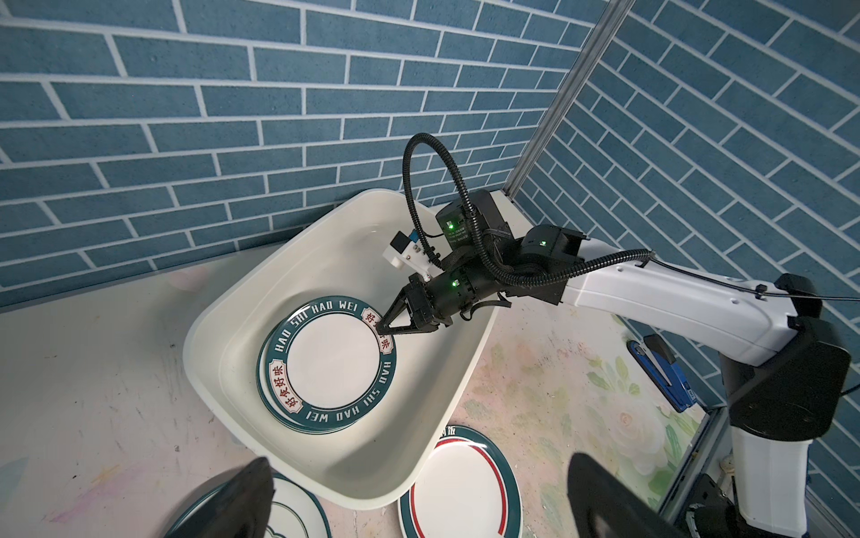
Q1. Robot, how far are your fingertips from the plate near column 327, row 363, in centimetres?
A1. It's 38.1 centimetres.

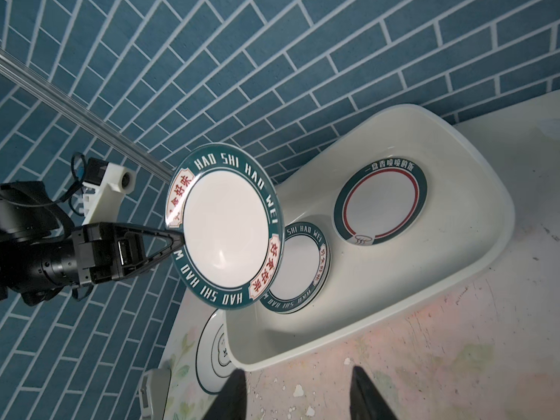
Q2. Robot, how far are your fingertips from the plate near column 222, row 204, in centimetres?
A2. It's 24.1 centimetres.

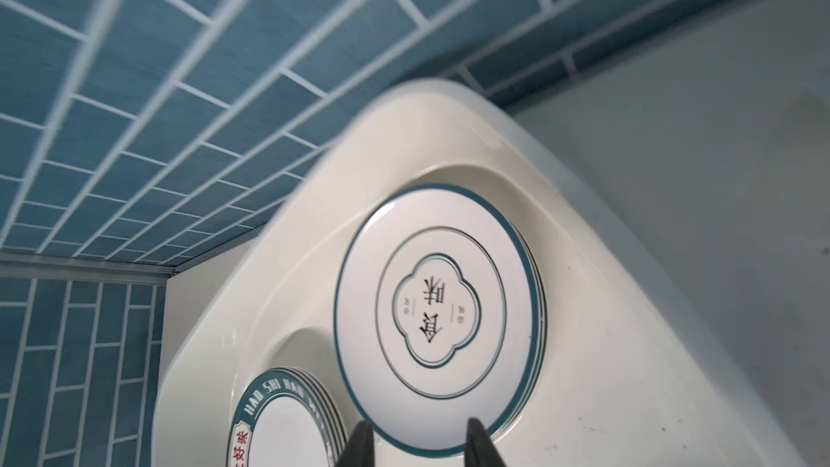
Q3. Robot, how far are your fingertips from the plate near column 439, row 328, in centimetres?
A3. It's 16.4 centimetres.

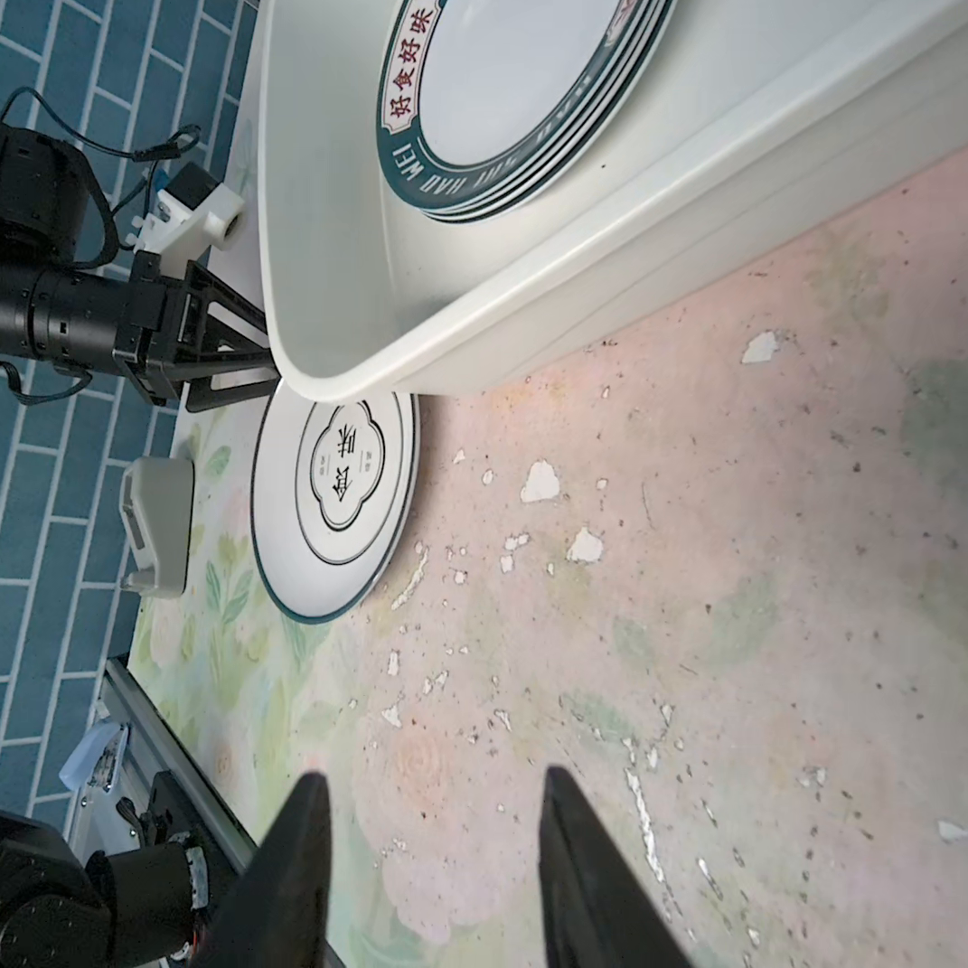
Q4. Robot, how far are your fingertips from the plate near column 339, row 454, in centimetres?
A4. It's 30.4 centimetres.

